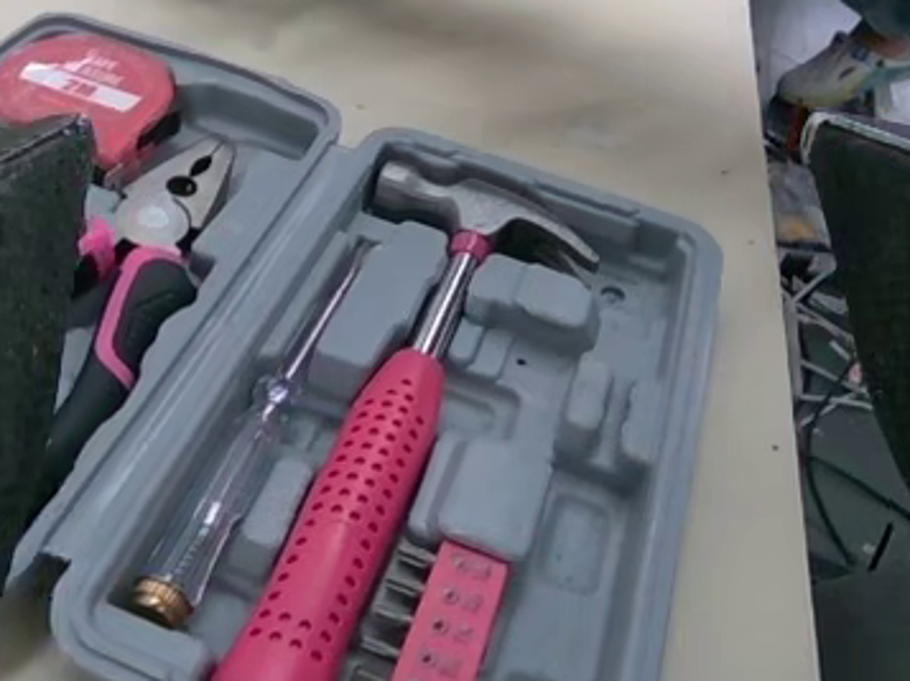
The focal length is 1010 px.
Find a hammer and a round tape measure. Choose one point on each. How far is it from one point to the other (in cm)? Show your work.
Hammer: pixel (350, 498), depth ≈ 22.4 cm
Round tape measure: pixel (70, 87), depth ≈ 32.5 cm
Difference across the image ≈ 14.2 cm
Depth difference = 32.5 − 22.4 = 10.1 cm
Straight-line distance = √(difference across the image² + depth difference²) = √(14.2² + 10.1²) = 17.4 cm
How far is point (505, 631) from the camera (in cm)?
21.8
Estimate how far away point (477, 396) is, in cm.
26.7
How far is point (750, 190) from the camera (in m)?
0.374
